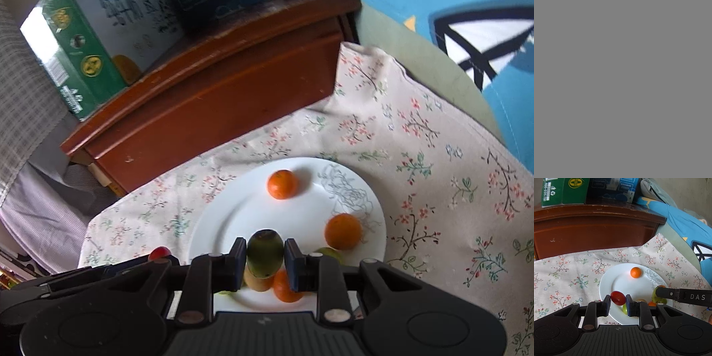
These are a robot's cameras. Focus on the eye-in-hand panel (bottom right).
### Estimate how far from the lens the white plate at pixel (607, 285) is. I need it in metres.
~0.248 m.

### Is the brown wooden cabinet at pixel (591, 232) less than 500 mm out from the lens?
Yes.

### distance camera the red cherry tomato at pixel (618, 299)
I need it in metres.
~0.143 m.

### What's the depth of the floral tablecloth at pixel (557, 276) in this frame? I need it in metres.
~0.234 m.

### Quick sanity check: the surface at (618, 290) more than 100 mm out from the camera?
Yes.

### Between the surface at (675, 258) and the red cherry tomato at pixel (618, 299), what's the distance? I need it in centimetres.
~28.6 cm.

